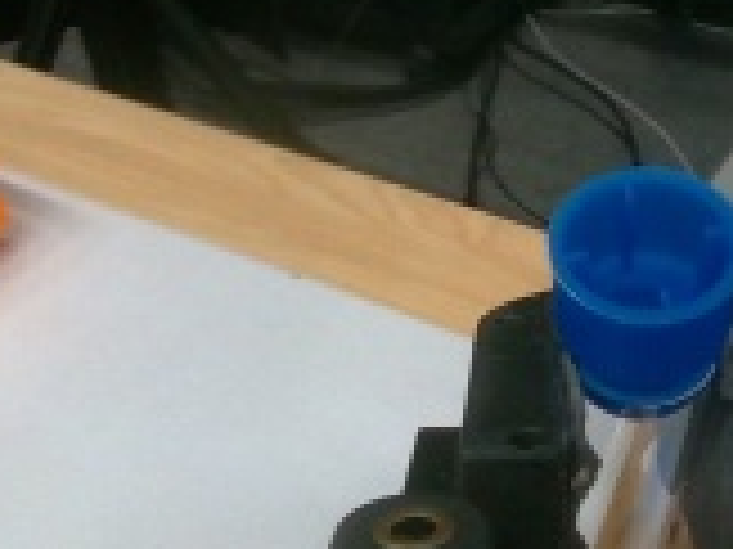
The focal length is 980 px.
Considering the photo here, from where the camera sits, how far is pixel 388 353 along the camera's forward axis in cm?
37.5

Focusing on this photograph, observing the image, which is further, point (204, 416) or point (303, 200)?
point (303, 200)

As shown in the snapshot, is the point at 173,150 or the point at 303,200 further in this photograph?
the point at 173,150

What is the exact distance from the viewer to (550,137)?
1.647 meters

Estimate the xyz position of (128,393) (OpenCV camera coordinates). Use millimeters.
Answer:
(-84, 44, 373)

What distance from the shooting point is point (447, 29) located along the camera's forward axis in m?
1.703

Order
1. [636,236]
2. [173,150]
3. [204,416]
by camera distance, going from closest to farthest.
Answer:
[636,236] < [204,416] < [173,150]

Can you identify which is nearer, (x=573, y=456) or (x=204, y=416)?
(x=573, y=456)

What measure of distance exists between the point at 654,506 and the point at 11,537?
28.7cm

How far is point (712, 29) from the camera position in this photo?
6.199 ft

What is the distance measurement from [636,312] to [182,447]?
0.984 feet

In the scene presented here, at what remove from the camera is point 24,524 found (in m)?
0.333

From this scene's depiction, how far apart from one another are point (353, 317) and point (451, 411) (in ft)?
0.210

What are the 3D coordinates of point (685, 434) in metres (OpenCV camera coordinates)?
(0.028, 0.014, 0.082)

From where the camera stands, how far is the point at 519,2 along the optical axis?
6.263ft

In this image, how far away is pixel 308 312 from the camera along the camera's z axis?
0.398 metres

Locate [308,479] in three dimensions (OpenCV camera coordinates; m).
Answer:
(-0.018, 0.069, 0.333)

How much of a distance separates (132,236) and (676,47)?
5.305ft

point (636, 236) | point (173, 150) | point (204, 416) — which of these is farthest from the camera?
point (173, 150)

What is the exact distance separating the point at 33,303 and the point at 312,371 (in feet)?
0.400

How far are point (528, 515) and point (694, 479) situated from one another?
2.3 cm

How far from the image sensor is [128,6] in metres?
1.612

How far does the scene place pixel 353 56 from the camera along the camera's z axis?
1664mm
